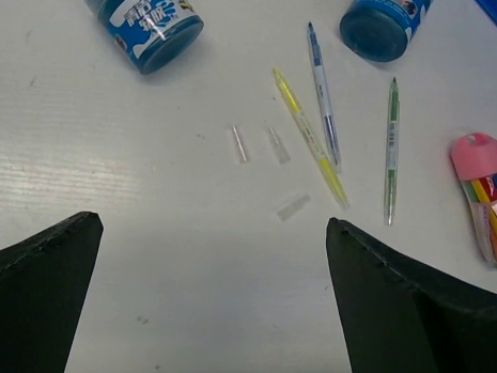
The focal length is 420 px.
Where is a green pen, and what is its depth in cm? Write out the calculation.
Location: (391, 148)
Edges: (388, 225), (395, 78)
Size in the image = sqrt((395 - 388)^2 + (225 - 78)^2) = 147 px
Physical size ≈ 14.4 cm
Distance = focal length * physical size / size in the image = 420 * 14.4 / 147 = 41.1 cm
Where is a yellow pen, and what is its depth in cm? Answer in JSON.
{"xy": [310, 137], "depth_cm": 38.4}
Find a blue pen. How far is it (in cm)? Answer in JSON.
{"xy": [323, 94], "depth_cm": 39.0}
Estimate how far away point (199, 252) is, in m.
0.356
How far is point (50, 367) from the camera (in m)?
0.112
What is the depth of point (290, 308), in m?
0.370
